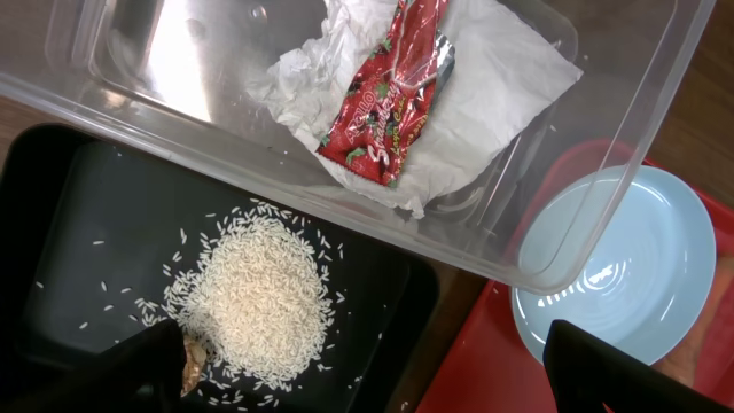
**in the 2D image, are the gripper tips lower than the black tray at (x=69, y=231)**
Yes.

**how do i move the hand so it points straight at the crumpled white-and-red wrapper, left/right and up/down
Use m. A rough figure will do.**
Right 0.02 meters; up 0.03 meters.

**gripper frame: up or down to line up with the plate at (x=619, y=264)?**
Down.

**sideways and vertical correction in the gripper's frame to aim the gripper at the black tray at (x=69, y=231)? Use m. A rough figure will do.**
Left 0.20 meters; down 0.05 meters.

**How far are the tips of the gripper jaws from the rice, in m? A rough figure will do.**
0.20 meters.

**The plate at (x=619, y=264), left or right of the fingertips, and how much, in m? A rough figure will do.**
Right 0.22 meters.

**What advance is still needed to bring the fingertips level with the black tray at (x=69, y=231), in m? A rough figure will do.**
0.15 meters.

